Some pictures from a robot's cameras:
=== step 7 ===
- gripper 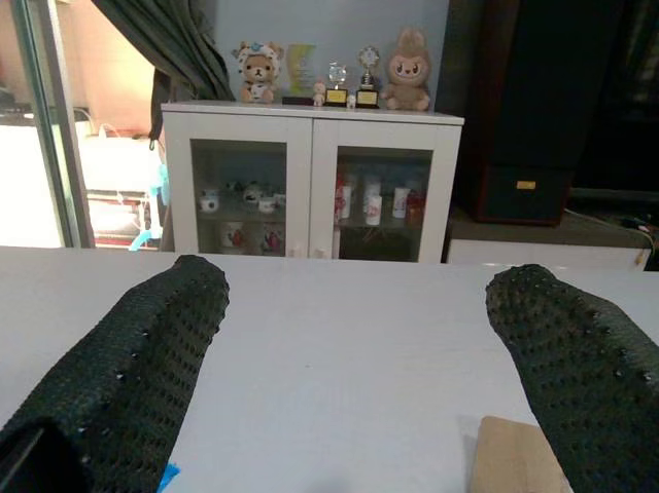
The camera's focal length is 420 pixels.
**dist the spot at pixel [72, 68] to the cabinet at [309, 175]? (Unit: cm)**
83.2

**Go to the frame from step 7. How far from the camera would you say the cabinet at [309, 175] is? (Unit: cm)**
100.6

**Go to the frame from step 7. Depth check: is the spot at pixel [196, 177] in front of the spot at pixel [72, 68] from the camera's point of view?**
Yes.

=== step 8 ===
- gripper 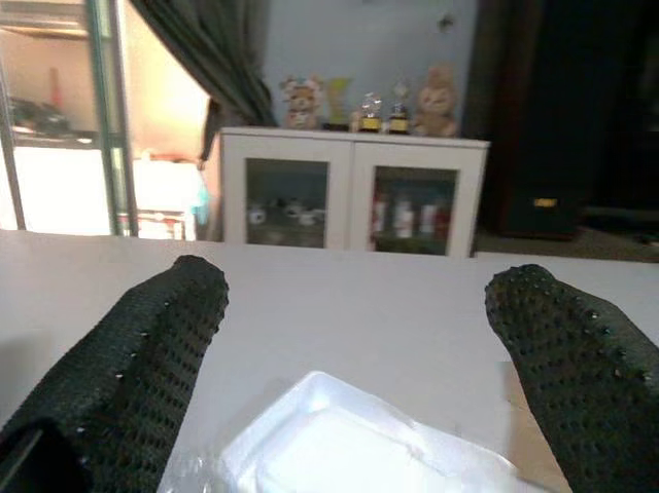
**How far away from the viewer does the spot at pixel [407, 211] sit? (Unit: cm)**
114.8

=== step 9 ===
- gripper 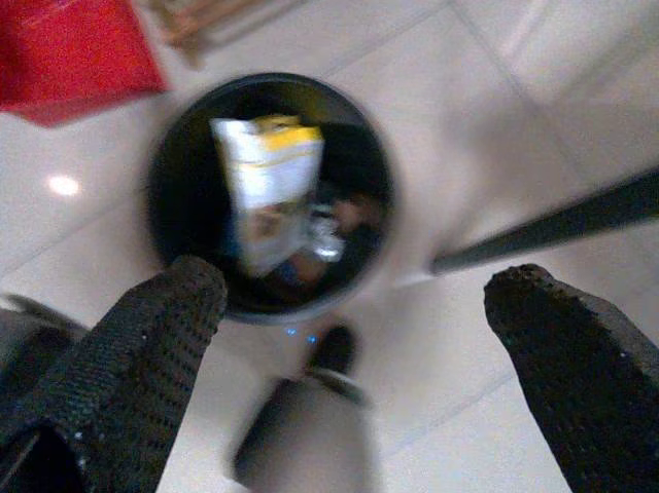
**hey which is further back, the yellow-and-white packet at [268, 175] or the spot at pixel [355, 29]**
spot at pixel [355, 29]

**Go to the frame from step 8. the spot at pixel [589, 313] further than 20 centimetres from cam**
No.

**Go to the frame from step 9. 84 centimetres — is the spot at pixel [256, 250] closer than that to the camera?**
Yes.

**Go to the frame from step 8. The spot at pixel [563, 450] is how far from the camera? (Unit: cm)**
7.6

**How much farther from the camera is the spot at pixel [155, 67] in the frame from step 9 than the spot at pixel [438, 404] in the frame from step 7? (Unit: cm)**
33.9

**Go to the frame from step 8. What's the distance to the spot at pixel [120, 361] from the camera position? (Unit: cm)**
6.0

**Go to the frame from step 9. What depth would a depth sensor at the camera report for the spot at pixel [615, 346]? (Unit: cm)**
6.5

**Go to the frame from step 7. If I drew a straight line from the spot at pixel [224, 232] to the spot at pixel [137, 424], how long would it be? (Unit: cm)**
107.1

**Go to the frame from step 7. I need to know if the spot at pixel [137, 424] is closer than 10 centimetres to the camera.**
Yes.

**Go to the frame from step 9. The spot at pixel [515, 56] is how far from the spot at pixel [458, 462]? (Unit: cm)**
65.0

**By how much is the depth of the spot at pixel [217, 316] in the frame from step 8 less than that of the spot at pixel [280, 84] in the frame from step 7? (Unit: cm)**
105.2

